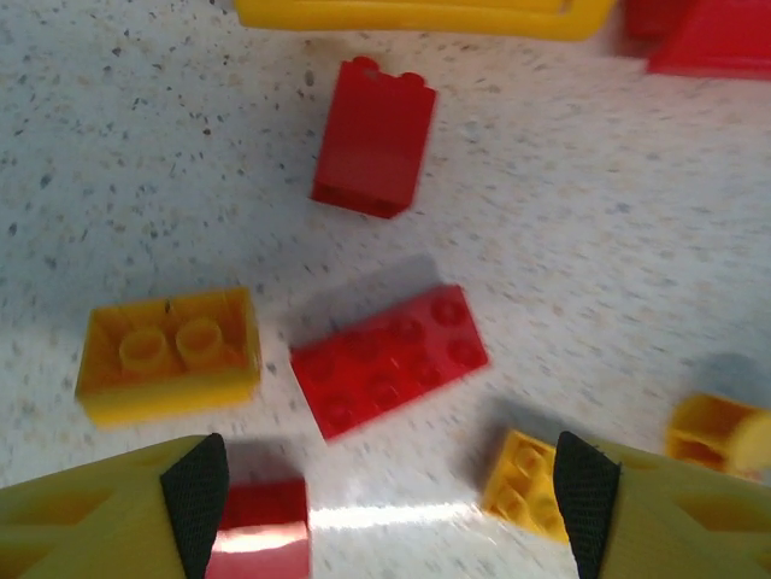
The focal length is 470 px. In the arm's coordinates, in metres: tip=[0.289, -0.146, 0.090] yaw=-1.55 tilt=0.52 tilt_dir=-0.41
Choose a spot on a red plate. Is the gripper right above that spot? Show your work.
Red plate: pixel (388, 360)
Where the gripper would land: (349, 391)
Error right in the picture ≈ 0.013 m
Error up in the picture ≈ 0.011 m
Picture right, in the arm's axes = (cos(yaw), sin(yaw)) = (cos(-1.55), sin(-1.55)) = (0.021, -1.000)
Picture up, in the arm's axes = (-sin(yaw), cos(yaw)) = (1.000, 0.021)
Move = error right × picture right + error up × picture up = 0.013 × (0.021, -1.000) + 0.011 × (1.000, 0.021) = (0.011, -0.013) m
New position = tip + move = (0.289, -0.146) + (0.011, -0.013) = (0.300, -0.159) m
Distance to move = √(0.011² + (-0.013)²) = 0.017 m
Lined up (within 0.02 m)? 0.017 < 0.02, so yes
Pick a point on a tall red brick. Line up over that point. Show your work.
Tall red brick: pixel (374, 139)
Where the gripper would land: (349, 391)
Error right in the picture ≈ 0.007 m
Error up in the picture ≈ 0.080 m
Picture right, in the arm's axes = (cos(yaw), sin(yaw)) = (cos(-1.55), sin(-1.55)) = (0.021, -1.000)
Picture up, in the arm's axes = (-sin(yaw), cos(yaw)) = (1.000, 0.021)
Move = error right × picture right + error up × picture up = 0.007 × (0.021, -1.000) + 0.080 × (1.000, 0.021) = (0.080, -0.005) m
New position = tip + move = (0.289, -0.146) + (0.080, -0.005) = (0.369, -0.151) m
Distance to move = √(0.080² + (-0.005)²) = 0.080 m
Lined up before moving (within 0.02 m)? 0.080 ≥ 0.02, so no
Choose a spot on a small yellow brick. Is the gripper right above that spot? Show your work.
Small yellow brick: pixel (524, 483)
Where the gripper would land: (349, 391)
Error right in the picture ≈ 0.064 m
Error up in the picture ≈ -0.036 m
Picture right, in the arm's axes = (cos(yaw), sin(yaw)) = (cos(-1.55), sin(-1.55)) = (0.021, -1.000)
Picture up, in the arm's axes = (-sin(yaw), cos(yaw)) = (1.000, 0.021)
Move = error right × picture right + error up × picture up = 0.064 × (0.021, -1.000) + (-0.036) × (1.000, 0.021) = (-0.035, -0.065) m
New position = tip + move = (0.289, -0.146) + (-0.035, -0.065) = (0.254, -0.211) m
Distance to move = √((-0.035)² + (-0.065)²) = 0.074 m
Lined up (within 0.02 m)? 0.074 ≥ 0.02, so no
